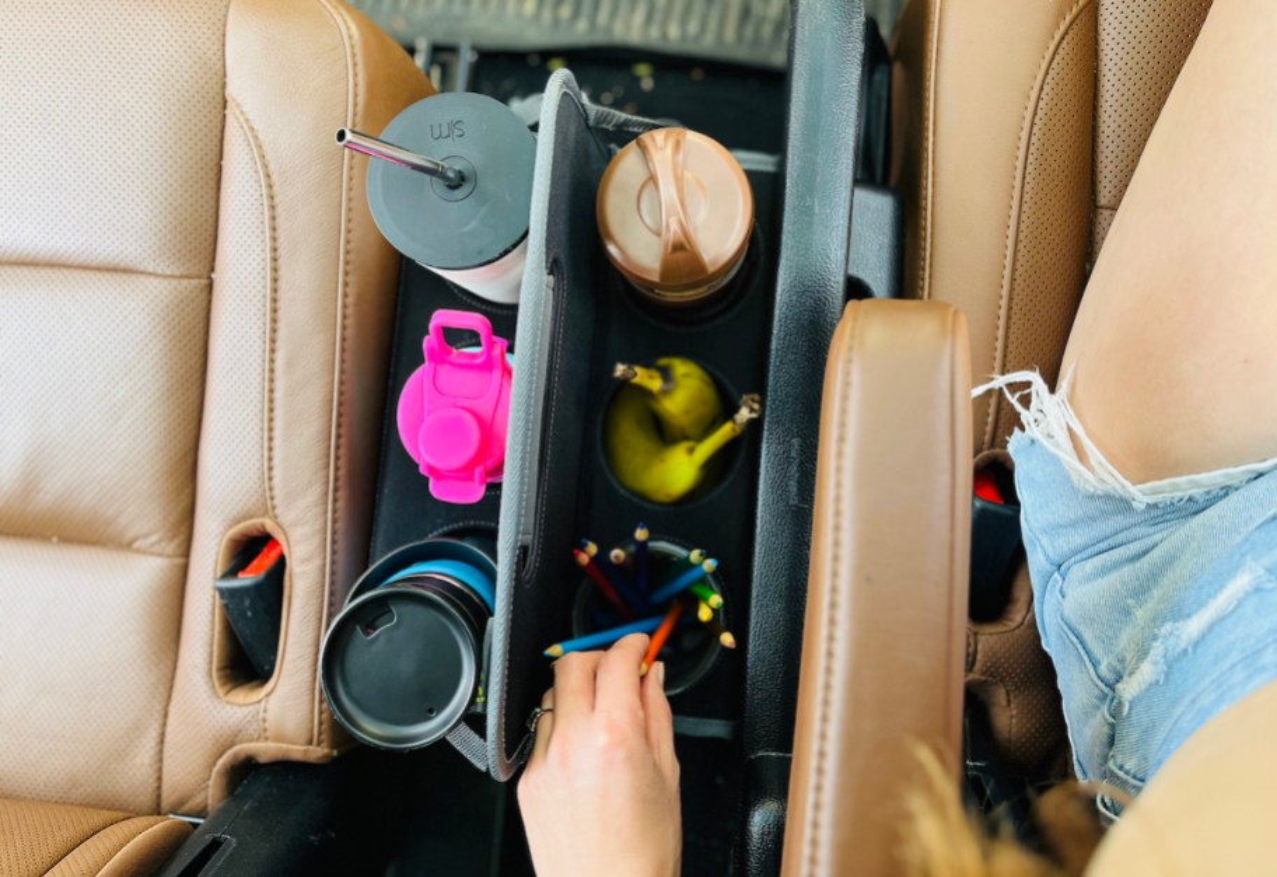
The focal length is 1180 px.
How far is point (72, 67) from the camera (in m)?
0.77
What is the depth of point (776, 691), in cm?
62.3
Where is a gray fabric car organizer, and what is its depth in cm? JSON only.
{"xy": [538, 418], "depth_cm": 61.8}
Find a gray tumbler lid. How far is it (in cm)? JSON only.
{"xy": [464, 206], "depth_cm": 66.0}
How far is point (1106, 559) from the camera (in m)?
0.59
